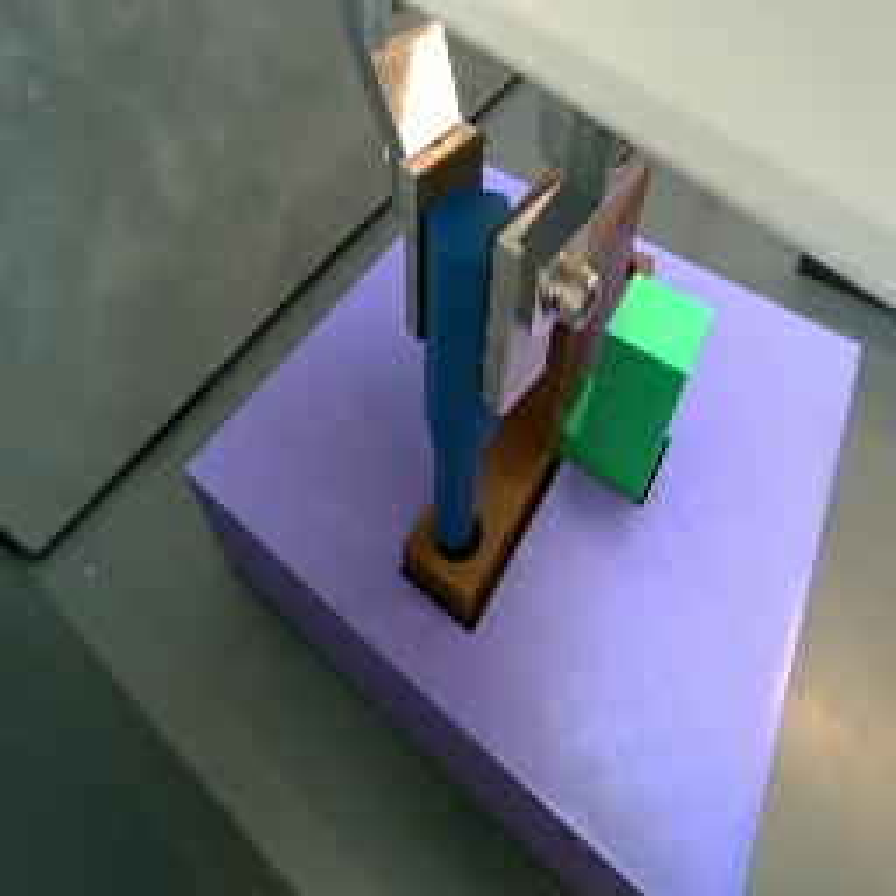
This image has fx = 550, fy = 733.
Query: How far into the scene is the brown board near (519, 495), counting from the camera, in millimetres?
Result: 214 mm.
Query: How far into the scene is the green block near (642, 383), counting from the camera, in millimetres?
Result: 194 mm.
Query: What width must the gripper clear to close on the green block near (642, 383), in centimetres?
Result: 2.8 cm.
